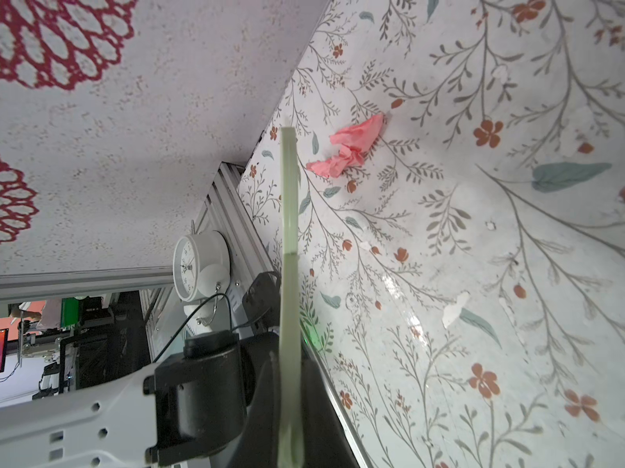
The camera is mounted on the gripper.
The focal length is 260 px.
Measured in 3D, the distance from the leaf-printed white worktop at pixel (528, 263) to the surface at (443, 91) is 13.5 centimetres.
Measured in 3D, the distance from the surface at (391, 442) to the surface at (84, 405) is 24.9 centimetres.
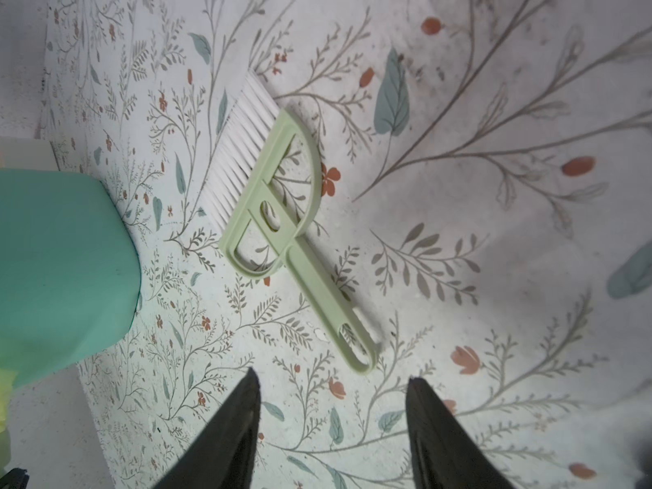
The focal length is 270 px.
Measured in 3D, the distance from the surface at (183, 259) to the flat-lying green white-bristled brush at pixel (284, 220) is 14.4 centimetres.
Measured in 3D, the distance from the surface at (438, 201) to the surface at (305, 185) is 7.4 centimetres.
